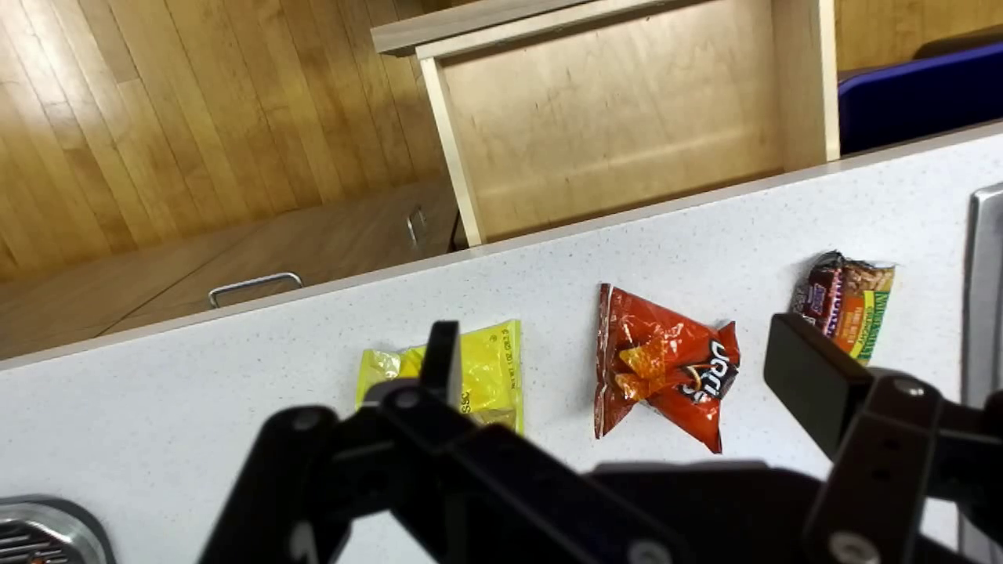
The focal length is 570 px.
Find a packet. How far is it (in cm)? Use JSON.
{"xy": [667, 359], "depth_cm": 47.1}
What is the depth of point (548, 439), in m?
0.559
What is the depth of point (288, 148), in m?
1.437
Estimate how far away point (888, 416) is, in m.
0.106
